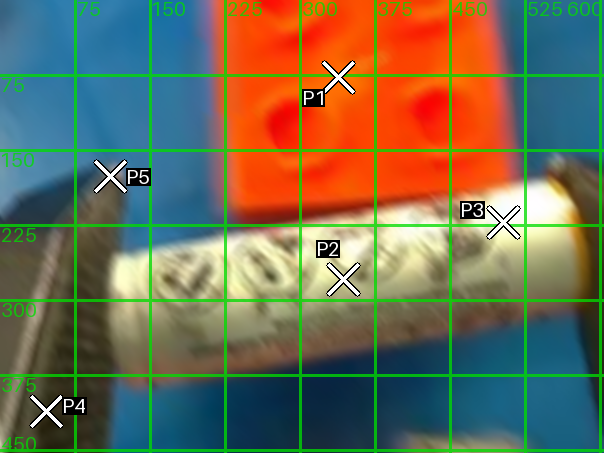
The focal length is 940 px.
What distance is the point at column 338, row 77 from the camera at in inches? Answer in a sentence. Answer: The point at column 338, row 77 sits about 4.5 inches away.
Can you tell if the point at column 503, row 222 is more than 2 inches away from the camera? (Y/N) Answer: Y.
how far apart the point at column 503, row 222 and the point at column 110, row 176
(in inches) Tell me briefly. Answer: 1.6 inches or so.
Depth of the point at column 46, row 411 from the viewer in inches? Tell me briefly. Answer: Depth: 2.7 inches.
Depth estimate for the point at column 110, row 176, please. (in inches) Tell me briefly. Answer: Close to 4.0 inches.
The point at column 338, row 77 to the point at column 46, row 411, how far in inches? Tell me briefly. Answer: About 2.4 inches, straight-line.
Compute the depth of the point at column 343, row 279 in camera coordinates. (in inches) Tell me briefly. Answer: Maybe 3.8 inches.
